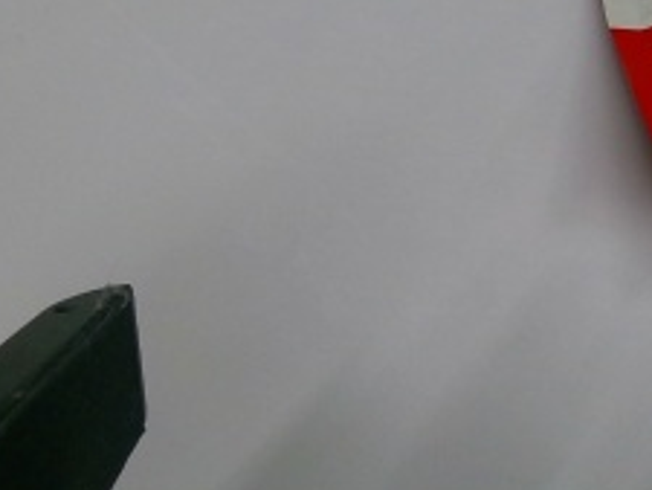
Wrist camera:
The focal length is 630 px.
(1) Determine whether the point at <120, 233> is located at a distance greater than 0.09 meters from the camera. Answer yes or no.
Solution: Yes.
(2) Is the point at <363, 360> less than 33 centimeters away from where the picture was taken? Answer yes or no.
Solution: Yes.
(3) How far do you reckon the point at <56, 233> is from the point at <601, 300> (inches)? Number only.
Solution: 5.5
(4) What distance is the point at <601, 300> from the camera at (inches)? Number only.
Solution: 5.4
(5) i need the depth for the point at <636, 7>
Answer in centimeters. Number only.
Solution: 17.8
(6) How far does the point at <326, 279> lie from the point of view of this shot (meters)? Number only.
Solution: 0.152
